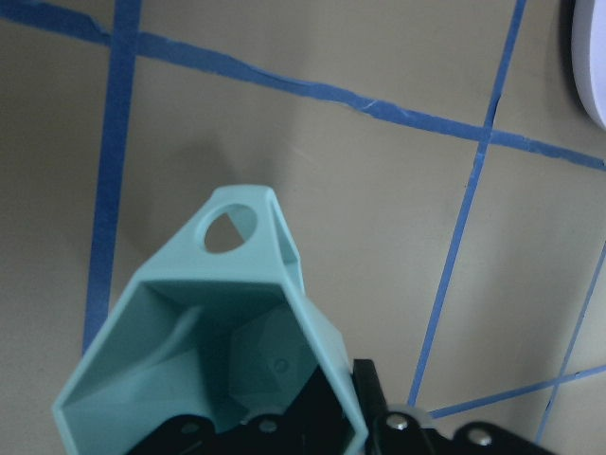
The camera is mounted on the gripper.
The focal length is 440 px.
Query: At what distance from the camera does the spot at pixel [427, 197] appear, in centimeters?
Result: 30.2 centimeters.
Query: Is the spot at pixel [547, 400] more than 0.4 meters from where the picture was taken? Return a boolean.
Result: True
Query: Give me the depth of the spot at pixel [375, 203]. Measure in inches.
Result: 11.0 inches.
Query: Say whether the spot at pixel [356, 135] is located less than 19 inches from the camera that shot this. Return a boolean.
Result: True
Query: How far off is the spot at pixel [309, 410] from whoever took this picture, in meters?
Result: 0.121 meters.
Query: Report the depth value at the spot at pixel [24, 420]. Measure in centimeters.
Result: 20.8 centimeters.
